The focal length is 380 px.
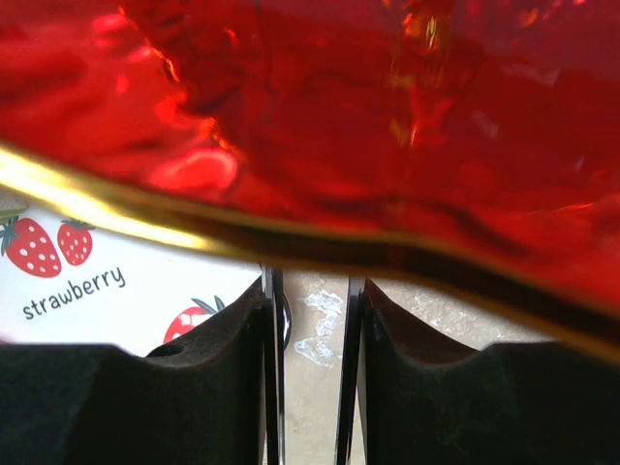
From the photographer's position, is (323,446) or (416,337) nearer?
(416,337)

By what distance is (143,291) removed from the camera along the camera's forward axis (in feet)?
0.98

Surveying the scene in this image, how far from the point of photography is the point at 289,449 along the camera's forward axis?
30.6 cm

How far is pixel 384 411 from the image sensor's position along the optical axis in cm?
7.3

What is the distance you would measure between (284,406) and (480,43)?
274 mm

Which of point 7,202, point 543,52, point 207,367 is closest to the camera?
point 207,367

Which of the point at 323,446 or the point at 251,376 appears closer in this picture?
the point at 251,376

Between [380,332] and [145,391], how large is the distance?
57 mm

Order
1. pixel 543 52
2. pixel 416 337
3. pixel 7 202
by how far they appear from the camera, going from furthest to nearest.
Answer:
pixel 7 202 > pixel 543 52 > pixel 416 337

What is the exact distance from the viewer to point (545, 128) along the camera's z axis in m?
0.15

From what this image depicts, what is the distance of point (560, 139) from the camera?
151mm

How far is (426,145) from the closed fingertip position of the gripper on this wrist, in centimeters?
7.1

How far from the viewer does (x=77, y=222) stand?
297 mm

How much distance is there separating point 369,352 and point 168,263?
0.773 feet

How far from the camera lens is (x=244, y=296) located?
0.368ft

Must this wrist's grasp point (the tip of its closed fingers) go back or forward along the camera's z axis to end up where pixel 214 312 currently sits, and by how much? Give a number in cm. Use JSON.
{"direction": "forward", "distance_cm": 14.0}

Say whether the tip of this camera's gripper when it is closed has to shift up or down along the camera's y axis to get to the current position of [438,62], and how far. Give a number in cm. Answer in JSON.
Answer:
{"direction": "up", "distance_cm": 8.7}

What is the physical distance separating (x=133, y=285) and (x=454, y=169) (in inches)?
10.10

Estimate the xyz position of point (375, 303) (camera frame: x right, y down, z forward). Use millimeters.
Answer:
(16, 18, 106)

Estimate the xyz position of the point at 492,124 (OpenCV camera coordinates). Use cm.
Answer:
(7.1, -4.6, 15.3)

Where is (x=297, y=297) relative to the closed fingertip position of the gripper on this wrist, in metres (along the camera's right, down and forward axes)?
(-0.012, 0.028, 0.129)

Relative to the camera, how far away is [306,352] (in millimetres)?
286

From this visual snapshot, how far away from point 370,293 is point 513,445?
0.08 meters

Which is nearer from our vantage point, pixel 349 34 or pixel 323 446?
pixel 349 34

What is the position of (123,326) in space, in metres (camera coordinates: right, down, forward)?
(-0.158, 0.073, 0.308)

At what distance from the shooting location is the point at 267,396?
0.11m

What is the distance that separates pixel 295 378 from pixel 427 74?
9.09 inches
